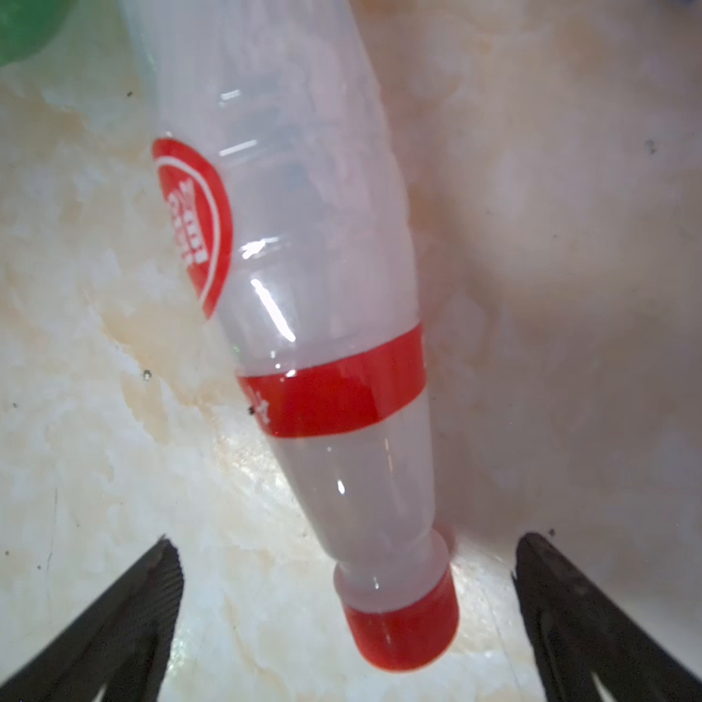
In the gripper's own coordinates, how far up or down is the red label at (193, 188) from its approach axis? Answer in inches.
Up by 3.0 inches
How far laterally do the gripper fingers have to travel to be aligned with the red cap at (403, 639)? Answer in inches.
Right by 0.6 inches
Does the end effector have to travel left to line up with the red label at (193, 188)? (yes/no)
Yes
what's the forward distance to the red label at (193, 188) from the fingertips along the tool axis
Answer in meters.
0.019 meters
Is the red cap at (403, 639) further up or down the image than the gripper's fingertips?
Down
